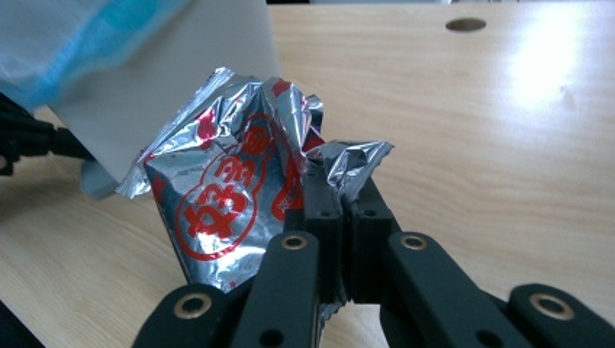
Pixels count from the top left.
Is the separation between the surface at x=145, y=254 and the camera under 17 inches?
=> Yes.
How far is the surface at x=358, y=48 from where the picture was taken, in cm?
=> 42.3 centimetres.
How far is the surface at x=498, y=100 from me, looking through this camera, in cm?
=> 29.0 centimetres.
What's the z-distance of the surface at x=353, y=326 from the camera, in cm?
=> 17.3 centimetres.
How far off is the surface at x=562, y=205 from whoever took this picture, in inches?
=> 8.0 inches.
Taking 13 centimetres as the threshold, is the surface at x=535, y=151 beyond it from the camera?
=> Yes.
